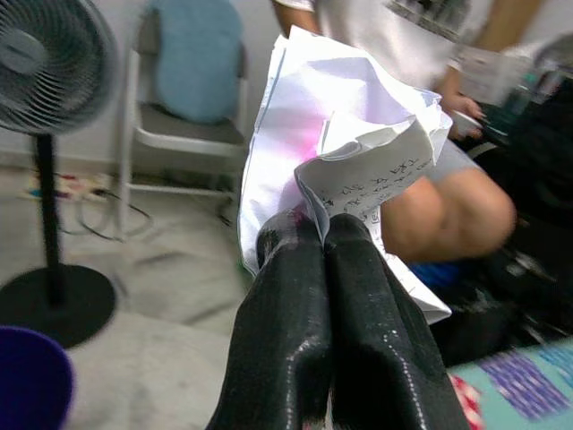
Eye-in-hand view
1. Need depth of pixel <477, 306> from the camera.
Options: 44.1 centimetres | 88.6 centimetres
88.6 centimetres
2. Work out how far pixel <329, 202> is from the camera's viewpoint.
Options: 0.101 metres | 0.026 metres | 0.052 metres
0.101 metres
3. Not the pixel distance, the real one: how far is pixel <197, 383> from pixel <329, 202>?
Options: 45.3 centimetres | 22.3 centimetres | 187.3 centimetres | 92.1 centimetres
92.1 centimetres
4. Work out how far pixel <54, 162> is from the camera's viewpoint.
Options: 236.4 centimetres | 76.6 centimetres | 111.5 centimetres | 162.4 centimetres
76.6 centimetres
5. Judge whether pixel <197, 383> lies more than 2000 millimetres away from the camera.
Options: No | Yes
No
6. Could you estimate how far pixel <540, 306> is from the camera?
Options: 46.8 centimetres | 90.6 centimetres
90.6 centimetres
